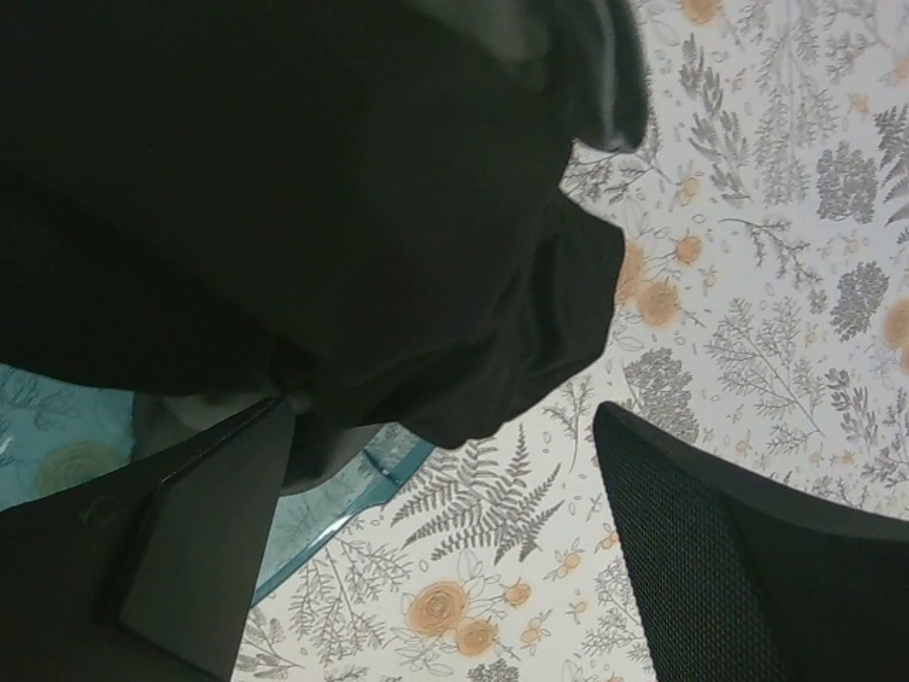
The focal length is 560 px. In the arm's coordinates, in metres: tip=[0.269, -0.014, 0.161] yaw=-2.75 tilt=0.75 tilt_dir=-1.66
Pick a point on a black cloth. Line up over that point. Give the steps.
Black cloth: at (345, 237)
Where the gripper would land: (390, 373)
Offset right in the picture ≈ -0.021 m
Offset up in the picture ≈ 0.046 m
Picture right, in the arm's axes = (cos(yaw), sin(yaw)) = (cos(-2.75), sin(-2.75)) = (-0.924, -0.382)
Picture up, in the arm's axes = (-sin(yaw), cos(yaw)) = (0.382, -0.924)
Move = offset right · picture right + offset up · picture up = -0.021 · (-0.924, -0.382) + 0.046 · (0.382, -0.924) = (0.037, -0.034) m
Goal = tip + move = (0.269, -0.014) + (0.037, -0.034) = (0.306, -0.048) m
Distance to move = √(0.037² + (-0.034)²) = 0.050 m
Already lined up (within 0.02 m)? 0.050 ≥ 0.02, so no
